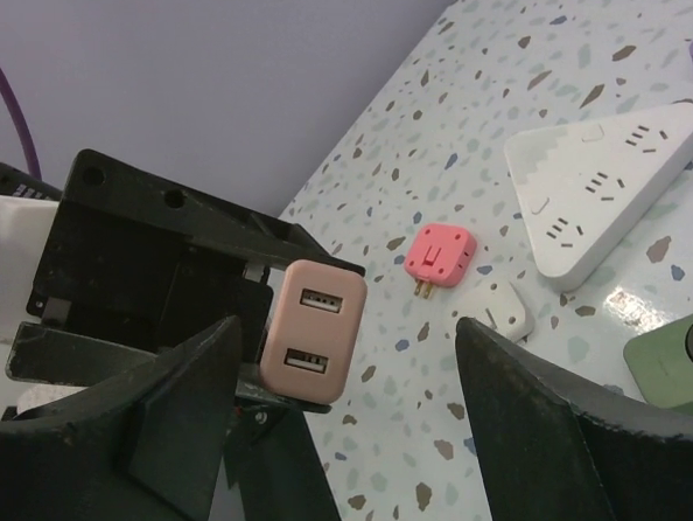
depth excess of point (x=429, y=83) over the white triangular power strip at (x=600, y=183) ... 28.8 cm
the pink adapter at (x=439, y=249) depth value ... 43.2 cm
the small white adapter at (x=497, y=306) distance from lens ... 35.7 cm
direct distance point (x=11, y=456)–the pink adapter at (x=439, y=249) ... 40.3 cm
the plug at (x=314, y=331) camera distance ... 13.3 cm
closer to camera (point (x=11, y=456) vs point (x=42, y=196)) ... point (x=11, y=456)
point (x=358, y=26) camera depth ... 69.4 cm
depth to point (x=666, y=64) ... 36.7 cm
